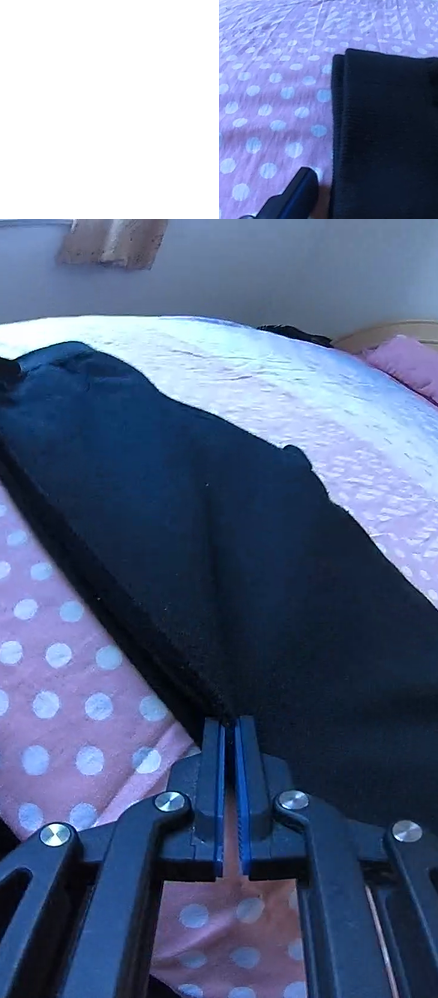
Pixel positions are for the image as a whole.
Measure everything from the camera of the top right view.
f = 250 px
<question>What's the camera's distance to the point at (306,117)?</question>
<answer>approx. 15.3 centimetres</answer>
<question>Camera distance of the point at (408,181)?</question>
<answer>approx. 10.6 centimetres</answer>
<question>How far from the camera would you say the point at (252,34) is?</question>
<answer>approx. 23.3 centimetres</answer>
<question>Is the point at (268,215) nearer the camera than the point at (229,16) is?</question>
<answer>yes</answer>
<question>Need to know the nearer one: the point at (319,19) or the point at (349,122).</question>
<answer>the point at (349,122)</answer>
